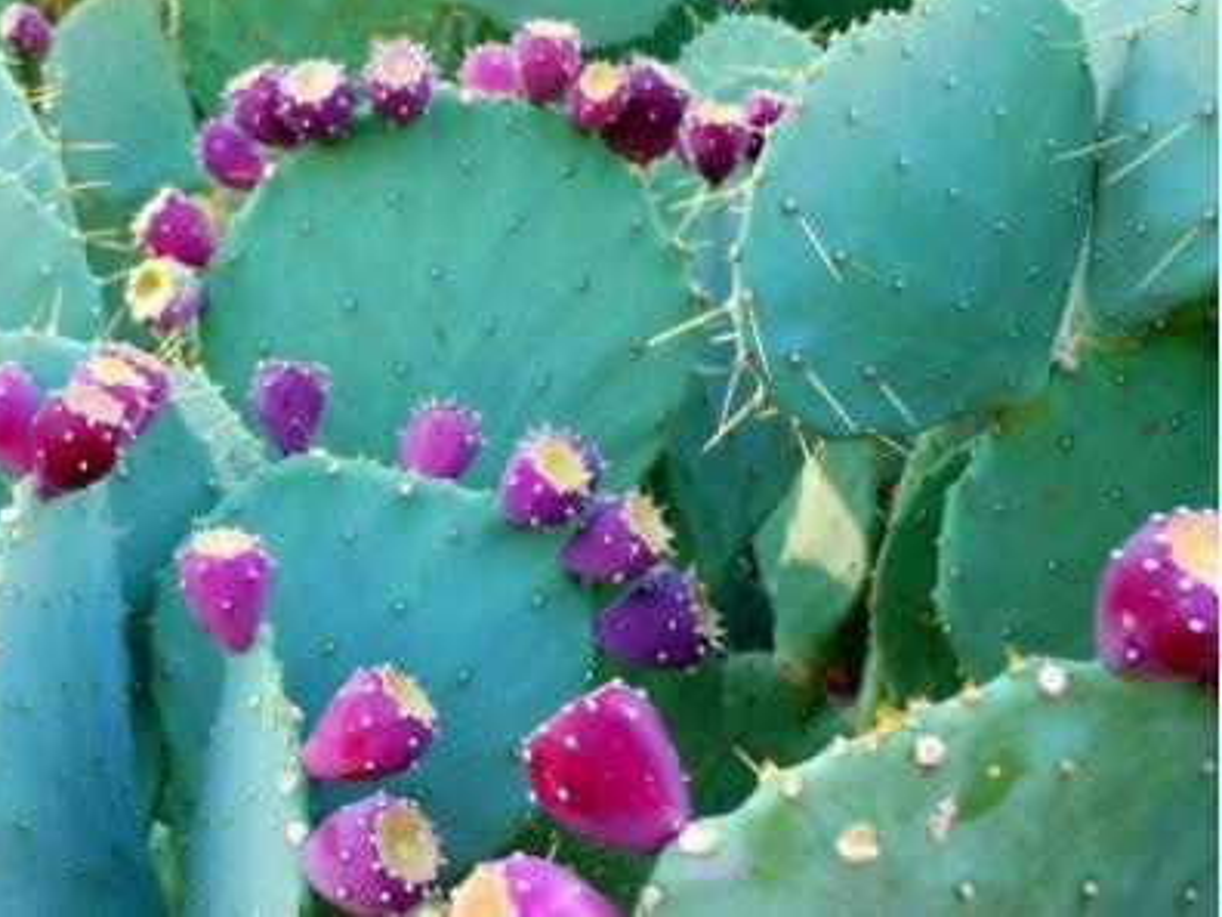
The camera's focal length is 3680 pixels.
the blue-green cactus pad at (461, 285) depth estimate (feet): 5.2
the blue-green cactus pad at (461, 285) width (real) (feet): 0.7
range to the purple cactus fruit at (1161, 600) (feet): 3.4
